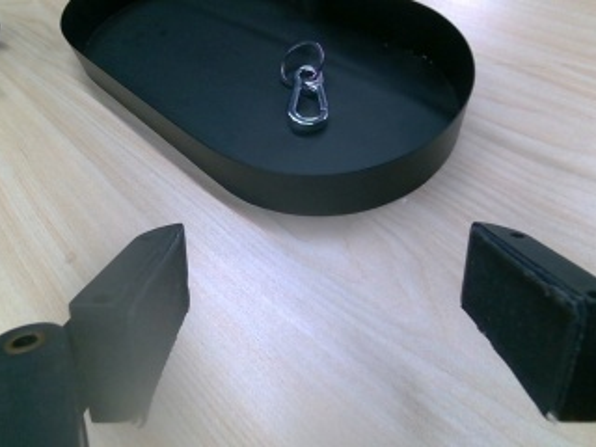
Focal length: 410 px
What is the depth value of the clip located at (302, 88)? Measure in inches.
It's 9.4 in away.
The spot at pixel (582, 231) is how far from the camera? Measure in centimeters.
17.6 cm from the camera.
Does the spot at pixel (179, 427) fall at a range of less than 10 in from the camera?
yep
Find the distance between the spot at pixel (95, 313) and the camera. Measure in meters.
It's 0.063 m away.
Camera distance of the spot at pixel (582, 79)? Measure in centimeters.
The depth is 23.3 cm.
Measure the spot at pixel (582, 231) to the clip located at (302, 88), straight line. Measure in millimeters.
About 158 mm, straight-line.
